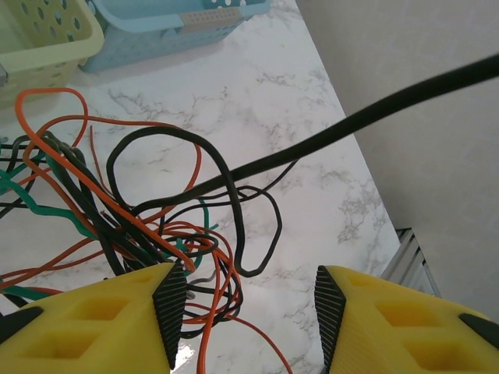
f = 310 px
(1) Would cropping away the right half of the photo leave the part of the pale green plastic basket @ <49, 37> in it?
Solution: Yes
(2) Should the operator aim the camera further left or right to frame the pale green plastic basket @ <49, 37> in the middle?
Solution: Left
